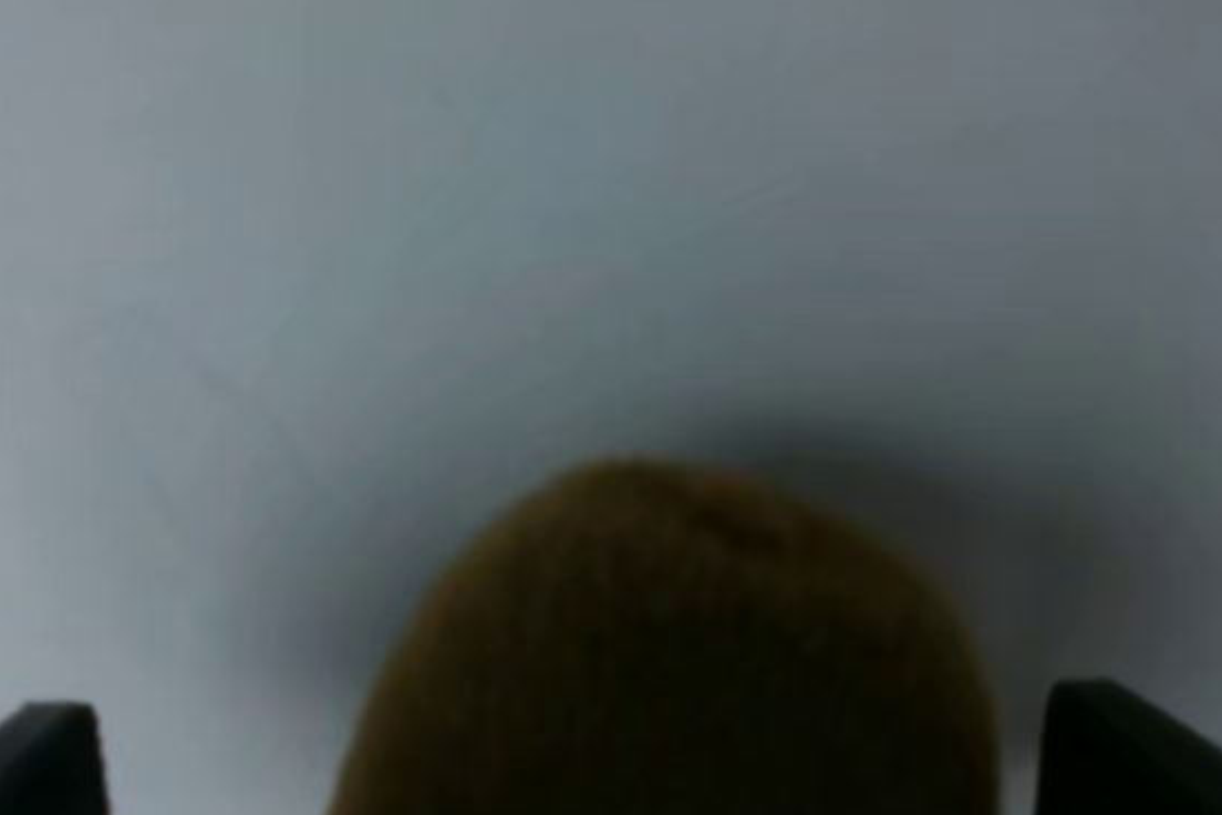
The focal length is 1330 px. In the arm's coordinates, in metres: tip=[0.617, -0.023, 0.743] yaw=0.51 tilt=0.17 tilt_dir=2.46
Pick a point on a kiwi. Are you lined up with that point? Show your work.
Kiwi: at (671, 725)
Spot straight below the gripper: (574, 765)
Error right in the image ≈ 0.008 m
Error up in the image ≈ 0.009 m
Image right, in the arm's axes = (cos(yaw), sin(yaw)) = (cos(0.51), sin(0.51)) = (0.873, 0.488)
Image up, in the arm's axes = (-sin(yaw), cos(yaw)) = (-0.488, 0.873)
Move = error right × image right + error up × image up = 0.008 × (0.873, 0.488) + 0.009 × (-0.488, 0.873) = (0.003, 0.012) m
Goal = tip + move = (0.617, -0.023) + (0.003, 0.012) = (0.620, -0.011) m
Distance to move = √(0.003² + 0.012²) = 0.012 m
Lined up (within 0.02 m)? 0.012 < 0.02, so yes
